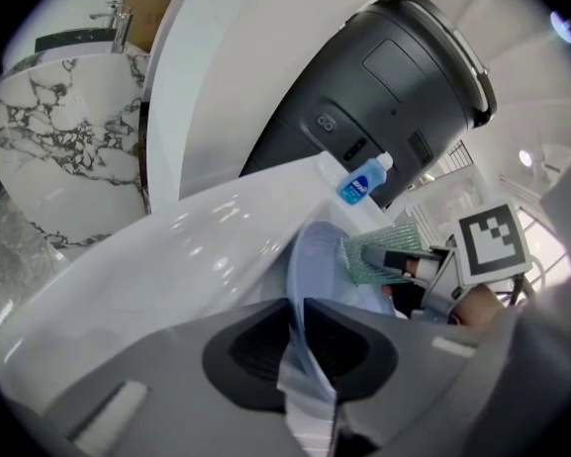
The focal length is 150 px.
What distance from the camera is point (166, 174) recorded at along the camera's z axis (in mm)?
307

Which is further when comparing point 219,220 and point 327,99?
point 327,99

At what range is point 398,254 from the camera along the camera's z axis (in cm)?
14.4

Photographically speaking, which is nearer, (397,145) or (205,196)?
(205,196)

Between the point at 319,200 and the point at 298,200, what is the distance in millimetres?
54

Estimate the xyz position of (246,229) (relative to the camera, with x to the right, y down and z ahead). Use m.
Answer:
(-0.028, 0.001, 0.104)

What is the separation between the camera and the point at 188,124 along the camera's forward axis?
0.202 meters

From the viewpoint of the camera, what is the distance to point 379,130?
32.9cm

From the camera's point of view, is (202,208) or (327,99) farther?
(327,99)

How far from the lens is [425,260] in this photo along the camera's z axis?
4.72 inches

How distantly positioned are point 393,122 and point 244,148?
0.434 m

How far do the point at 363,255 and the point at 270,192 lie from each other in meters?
0.150

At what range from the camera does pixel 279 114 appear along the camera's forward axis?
0.379 metres

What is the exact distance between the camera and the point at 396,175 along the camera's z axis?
402mm

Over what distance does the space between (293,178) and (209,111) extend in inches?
8.35

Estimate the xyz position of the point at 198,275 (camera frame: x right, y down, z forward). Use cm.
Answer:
(-4.8, 2.6, 7.4)

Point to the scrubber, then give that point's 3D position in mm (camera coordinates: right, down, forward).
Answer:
[381,238], at (134, 15, 185)

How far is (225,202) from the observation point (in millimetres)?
97
